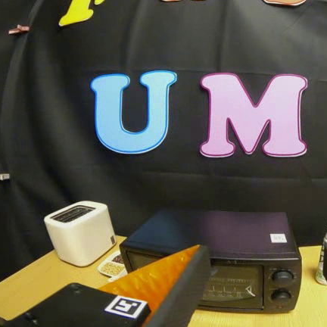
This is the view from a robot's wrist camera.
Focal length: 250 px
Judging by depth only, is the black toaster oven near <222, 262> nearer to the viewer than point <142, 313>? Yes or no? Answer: no
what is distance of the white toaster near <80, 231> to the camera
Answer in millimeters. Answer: 644 millimeters
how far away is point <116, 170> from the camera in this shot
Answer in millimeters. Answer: 909 millimeters
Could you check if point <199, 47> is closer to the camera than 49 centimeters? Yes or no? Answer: no
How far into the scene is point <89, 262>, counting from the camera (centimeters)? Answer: 66.7 centimeters
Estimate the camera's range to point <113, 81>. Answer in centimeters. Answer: 88.0 centimeters
